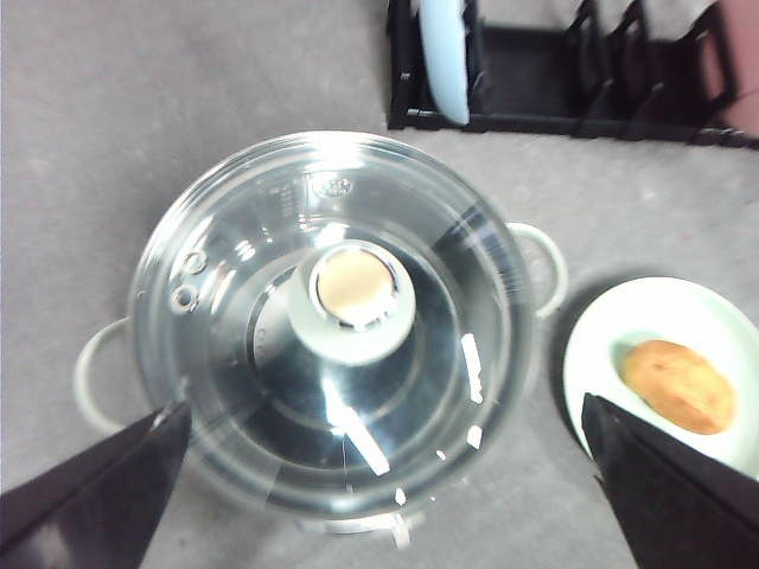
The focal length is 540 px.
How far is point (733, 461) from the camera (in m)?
0.473
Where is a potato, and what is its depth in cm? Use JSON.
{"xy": [681, 385], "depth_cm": 44.0}
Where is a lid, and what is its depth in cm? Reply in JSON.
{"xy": [330, 299], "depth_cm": 27.3}
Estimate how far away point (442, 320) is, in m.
0.441
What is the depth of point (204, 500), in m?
0.416
